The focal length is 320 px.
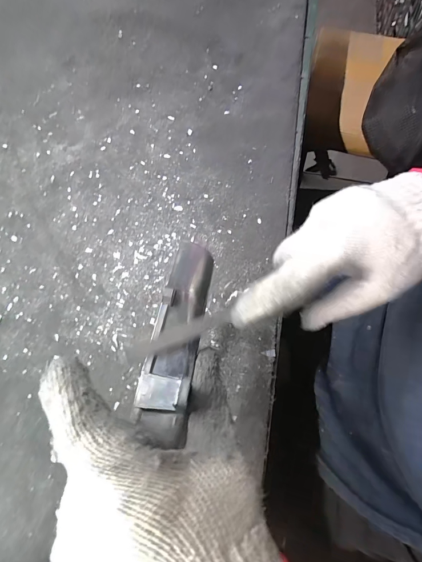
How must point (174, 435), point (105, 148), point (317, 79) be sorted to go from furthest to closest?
point (317, 79) → point (105, 148) → point (174, 435)

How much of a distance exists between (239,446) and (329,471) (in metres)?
0.16

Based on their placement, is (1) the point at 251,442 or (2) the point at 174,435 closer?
(2) the point at 174,435

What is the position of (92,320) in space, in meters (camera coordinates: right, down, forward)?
(-0.130, 0.041, 0.383)

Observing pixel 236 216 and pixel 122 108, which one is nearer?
pixel 236 216

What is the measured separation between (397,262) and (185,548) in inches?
7.63

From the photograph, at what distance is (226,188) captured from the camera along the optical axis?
379 mm

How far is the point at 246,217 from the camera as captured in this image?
36.9 cm

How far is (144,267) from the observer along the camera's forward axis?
1.253 feet

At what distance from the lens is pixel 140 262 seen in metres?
0.38

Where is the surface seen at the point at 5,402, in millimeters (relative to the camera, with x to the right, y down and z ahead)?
(-214, 125, 384)

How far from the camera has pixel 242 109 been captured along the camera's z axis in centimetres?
39.7

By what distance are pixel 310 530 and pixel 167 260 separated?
444 mm

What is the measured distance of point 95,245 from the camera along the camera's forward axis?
0.40 metres

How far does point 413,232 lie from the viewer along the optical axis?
0.20 meters

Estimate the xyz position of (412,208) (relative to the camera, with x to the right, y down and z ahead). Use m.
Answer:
(0.143, -0.052, 0.208)

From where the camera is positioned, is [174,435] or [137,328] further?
[137,328]

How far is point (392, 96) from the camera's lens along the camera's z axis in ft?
1.46

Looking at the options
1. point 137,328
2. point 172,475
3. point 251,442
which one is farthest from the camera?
point 137,328

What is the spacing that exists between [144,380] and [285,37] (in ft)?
1.52

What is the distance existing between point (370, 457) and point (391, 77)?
55.3 centimetres

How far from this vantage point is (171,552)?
15.0cm

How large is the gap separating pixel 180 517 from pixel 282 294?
0.12 m
